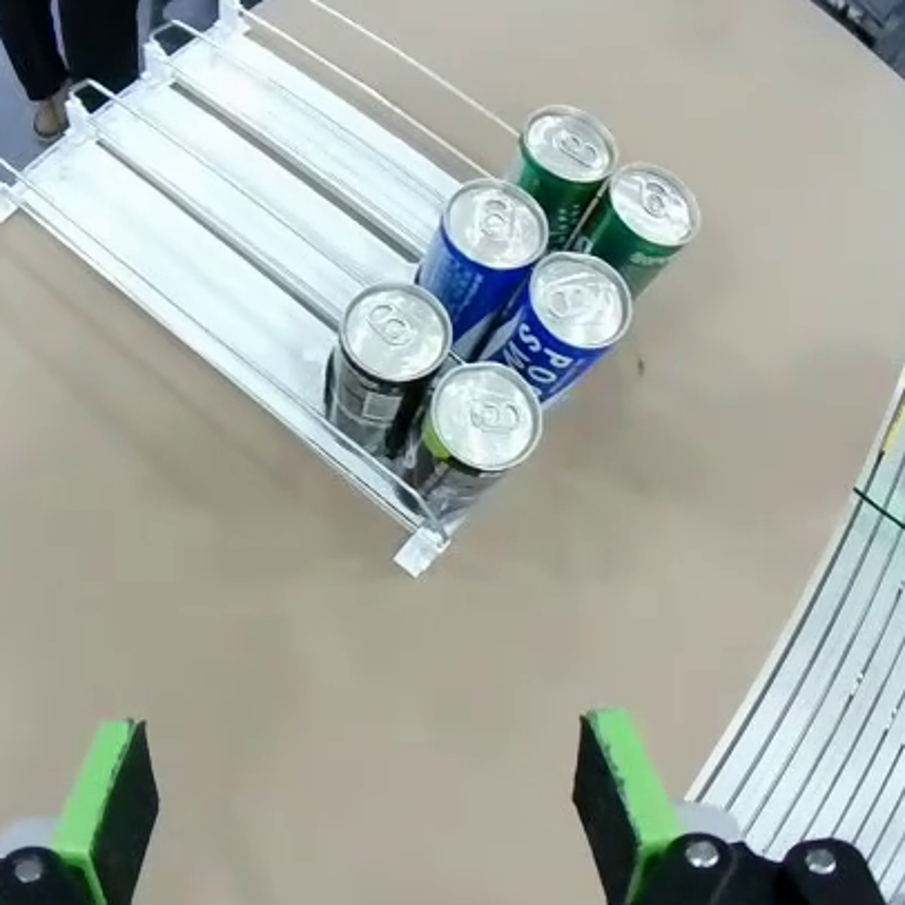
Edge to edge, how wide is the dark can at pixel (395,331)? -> 4.5 cm
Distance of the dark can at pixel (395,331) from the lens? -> 36.7 cm
